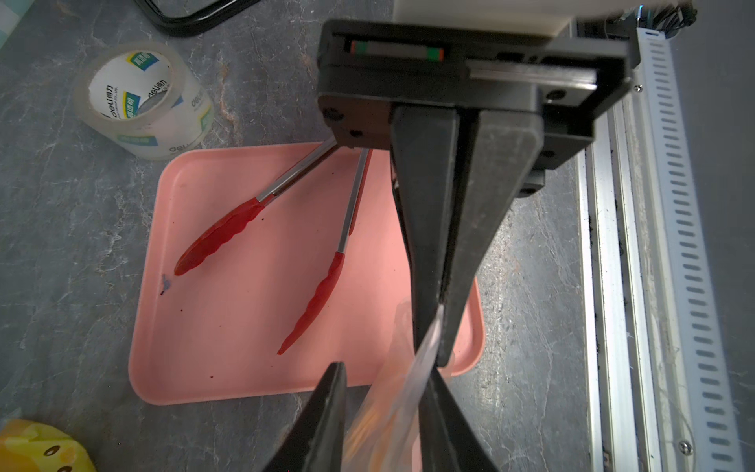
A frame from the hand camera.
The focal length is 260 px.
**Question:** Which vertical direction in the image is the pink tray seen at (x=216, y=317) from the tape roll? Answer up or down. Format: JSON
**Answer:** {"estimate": "down"}

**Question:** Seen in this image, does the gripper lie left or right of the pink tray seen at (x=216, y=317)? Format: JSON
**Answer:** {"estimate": "right"}

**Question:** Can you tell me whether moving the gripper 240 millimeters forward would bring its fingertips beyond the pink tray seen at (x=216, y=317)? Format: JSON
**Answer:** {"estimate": true}

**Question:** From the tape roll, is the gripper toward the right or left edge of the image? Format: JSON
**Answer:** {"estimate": "right"}

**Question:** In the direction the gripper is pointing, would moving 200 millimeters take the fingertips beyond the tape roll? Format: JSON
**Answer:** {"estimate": false}

